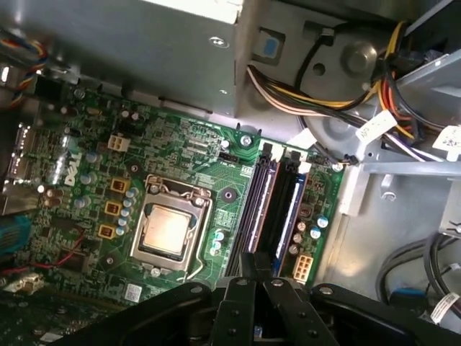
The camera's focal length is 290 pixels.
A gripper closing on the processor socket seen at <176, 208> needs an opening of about 5 centimeters.
